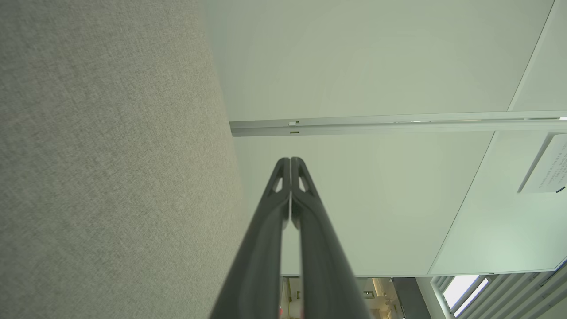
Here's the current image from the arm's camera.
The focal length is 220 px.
Where along the depth axis is the surface at <96, 99>, counting from the camera?

~5.8 in

Is the surface at <136, 192> located more distant from the camera compared to the surface at <417, 91>?

No

Along the viewing direction, how far away is the surface at <246, 116>?

~30.4 in

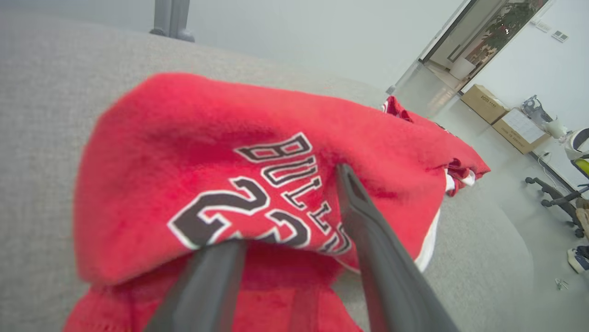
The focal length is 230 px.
Where along the depth axis is the surface at <57, 129>, counting from the camera?

~4.9 in

Is the surface at <413, 185> located more distant from the camera compared to the surface at <455, 300>?

No

Along the viewing direction, how far away is the surface at <128, 19>?

~18.3 in

